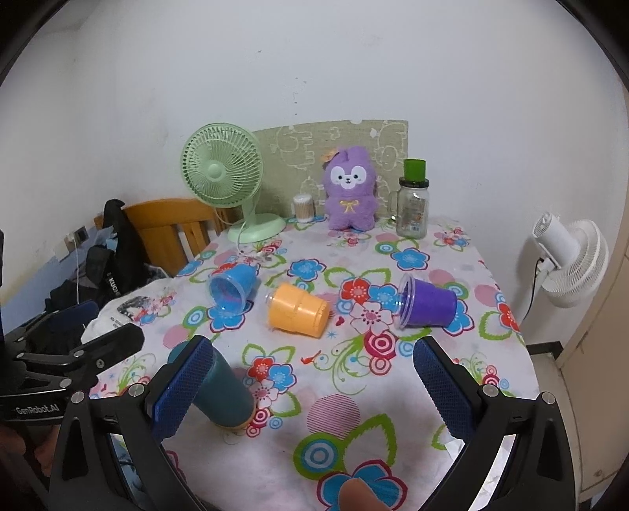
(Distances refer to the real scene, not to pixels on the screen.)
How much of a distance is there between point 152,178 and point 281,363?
902 mm

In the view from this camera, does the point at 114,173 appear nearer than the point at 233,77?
No

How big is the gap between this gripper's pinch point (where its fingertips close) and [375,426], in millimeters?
171

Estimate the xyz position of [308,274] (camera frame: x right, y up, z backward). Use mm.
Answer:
(-7, -11, -473)

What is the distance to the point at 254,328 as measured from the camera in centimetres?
36.7

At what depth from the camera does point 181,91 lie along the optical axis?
1.838ft

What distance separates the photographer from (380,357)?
0.289 m

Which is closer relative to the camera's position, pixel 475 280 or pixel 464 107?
pixel 475 280

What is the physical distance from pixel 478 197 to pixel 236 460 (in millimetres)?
804

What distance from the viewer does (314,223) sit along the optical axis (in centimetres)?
68.8

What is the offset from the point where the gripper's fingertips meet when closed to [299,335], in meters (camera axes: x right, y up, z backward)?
(-0.020, -0.060, -0.216)

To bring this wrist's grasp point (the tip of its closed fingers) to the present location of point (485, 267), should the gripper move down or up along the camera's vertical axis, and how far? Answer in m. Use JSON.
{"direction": "up", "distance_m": 0.039}

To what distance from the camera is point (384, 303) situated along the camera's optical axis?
37.8 centimetres

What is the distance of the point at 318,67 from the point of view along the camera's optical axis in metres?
0.483

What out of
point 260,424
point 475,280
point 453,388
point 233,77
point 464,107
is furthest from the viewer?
point 233,77

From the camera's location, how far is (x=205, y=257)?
59.5cm

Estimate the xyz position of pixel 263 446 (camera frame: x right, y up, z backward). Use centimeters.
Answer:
(-5.2, -19.1, -20.6)

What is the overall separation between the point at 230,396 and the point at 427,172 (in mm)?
676

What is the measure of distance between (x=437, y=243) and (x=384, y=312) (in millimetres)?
270

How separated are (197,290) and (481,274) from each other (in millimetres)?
587

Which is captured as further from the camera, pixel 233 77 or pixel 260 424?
pixel 233 77

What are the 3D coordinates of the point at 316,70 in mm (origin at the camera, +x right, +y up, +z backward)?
(11, 534, -488)

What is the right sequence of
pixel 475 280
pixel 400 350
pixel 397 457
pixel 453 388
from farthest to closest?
pixel 475 280
pixel 400 350
pixel 397 457
pixel 453 388

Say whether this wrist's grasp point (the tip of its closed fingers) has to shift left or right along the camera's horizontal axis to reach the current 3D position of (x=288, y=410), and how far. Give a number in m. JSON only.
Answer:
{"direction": "left", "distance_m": 0.028}

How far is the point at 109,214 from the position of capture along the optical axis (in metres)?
0.750

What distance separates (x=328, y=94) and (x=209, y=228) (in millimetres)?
621

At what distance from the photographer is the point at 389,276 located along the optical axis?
1.432 ft
